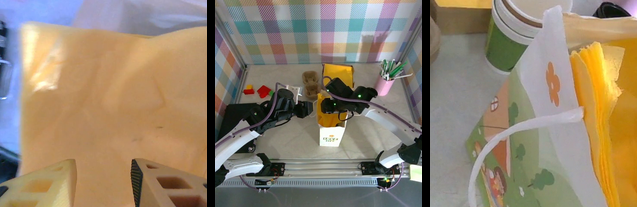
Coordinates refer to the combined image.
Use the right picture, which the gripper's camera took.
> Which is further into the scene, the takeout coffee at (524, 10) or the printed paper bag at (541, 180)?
the takeout coffee
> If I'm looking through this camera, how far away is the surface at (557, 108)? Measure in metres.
~0.153 metres
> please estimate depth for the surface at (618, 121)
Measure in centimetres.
~22.6 centimetres
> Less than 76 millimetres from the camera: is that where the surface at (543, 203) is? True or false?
false
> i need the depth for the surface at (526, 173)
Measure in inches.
~8.1 inches
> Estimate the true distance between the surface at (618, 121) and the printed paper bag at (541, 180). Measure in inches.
~3.2 inches
